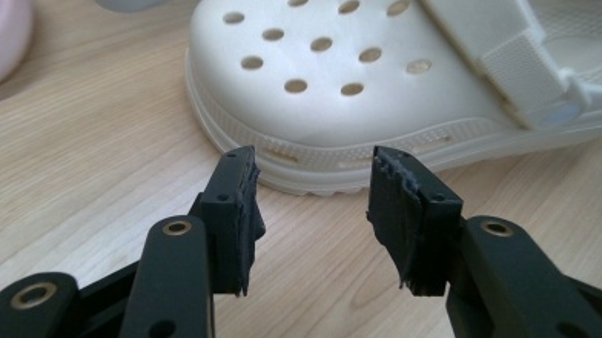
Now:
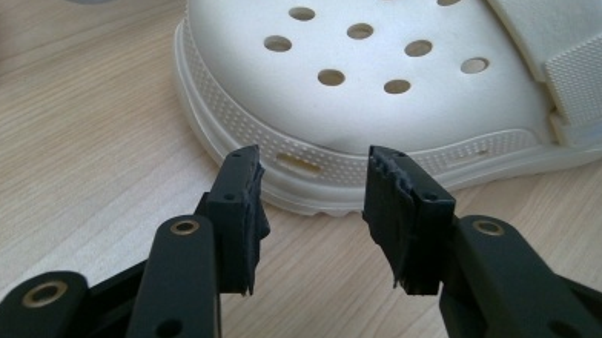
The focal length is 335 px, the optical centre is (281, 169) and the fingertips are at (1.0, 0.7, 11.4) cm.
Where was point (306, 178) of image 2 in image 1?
[289, 166]
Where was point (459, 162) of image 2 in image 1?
[425, 148]
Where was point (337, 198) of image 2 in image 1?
[321, 182]
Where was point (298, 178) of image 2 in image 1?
[283, 167]
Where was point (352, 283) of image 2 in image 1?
[337, 250]
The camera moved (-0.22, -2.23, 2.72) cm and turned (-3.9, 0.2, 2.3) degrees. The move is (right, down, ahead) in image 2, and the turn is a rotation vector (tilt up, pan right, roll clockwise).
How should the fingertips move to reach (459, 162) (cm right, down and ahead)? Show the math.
In image 1: (425, 148)
Lens distortion: small
Without the rotation = (425, 148) rotated by (3.9, -0.2, -2.3) degrees = (423, 119)
Shift in y = 119 - 162 = -43 px
Pixels from centre = 119 - 169 = -50 px
Depth = (focal length * move down - pixels from centre * move ahead) / shift = (335 * (-2.23) - (-50) * 2.72) / (-43) = (-747.05 - (-136)) / (-43) = -611.05 / (-43) = 14.2 cm
Right of the camera = (x - centre x) * depth / focal length = (459 - 281) * 14.2 / 335 = 7.5 cm
Down from the camera = (y - centre y) * depth / focal length = (162 - 169) * 14.2 / 335 = -0.3 cm
From the fingertips = (right, down, depth) - fingertips = (7.5, -0.3, 14.2) - (1.0, 0.7, 11.4) = (6.5, -1.0, 2.8) cm
Is that point where the fingertips would close? no
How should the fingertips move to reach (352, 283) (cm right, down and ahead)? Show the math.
In image 1: (337, 250)
Lens distortion: small
Without the rotation = (337, 250) rotated by (3.9, -0.2, -2.3) degrees = (338, 224)
Shift in y = 224 - 283 = -59 px
Pixels from centre = 224 - 169 = 55 px
Depth = (focal length * move down - pixels from centre * move ahead) / shift = (335 * (-2.23) - 55 * 2.72) / (-59) = (-747.05 - 149.6) / (-59) = -896.65 / (-59) = 15.2 cm
Right of the camera = (x - centre x) * depth / focal length = (352 - 281) * 15.2 / 335 = 3.2 cm
Down from the camera = (y - centre y) * depth / focal length = (283 - 169) * 15.2 / 335 = 5.2 cm
From the fingertips = (right, down, depth) - fingertips = (3.2, 5.2, 15.2) - (1.0, 0.7, 11.4) = (2.2, 4.5, 3.8) cm
Is that point where the fingertips would close? no
